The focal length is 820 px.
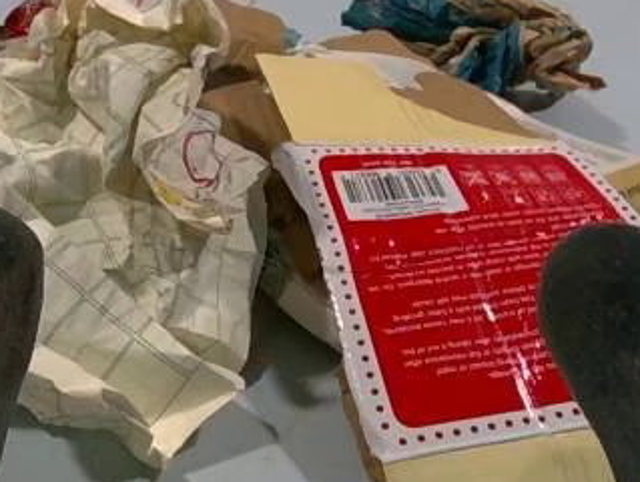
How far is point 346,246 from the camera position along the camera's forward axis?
0.20m

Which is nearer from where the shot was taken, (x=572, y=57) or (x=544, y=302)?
(x=544, y=302)

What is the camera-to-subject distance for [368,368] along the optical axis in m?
0.18

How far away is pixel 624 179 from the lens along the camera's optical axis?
27.0 cm

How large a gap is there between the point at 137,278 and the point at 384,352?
58 mm

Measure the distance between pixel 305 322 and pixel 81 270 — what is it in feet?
0.19

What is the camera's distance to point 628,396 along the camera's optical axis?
0.298 ft

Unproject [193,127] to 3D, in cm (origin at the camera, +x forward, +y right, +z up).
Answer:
(20.7, -3.3, 2.9)

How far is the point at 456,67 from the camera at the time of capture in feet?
1.15

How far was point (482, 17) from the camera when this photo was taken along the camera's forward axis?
1.172 feet

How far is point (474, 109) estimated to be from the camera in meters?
0.27

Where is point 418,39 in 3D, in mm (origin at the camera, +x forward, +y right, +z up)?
(378, 44, 93)

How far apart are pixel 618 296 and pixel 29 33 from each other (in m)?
0.18

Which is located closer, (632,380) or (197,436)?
(632,380)

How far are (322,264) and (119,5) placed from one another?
0.289ft

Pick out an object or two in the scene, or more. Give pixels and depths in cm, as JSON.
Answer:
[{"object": "white paper", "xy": [93, 189], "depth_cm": 19.4}, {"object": "carton", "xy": [452, 270], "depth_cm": 20.1}]

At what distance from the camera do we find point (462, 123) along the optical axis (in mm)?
253
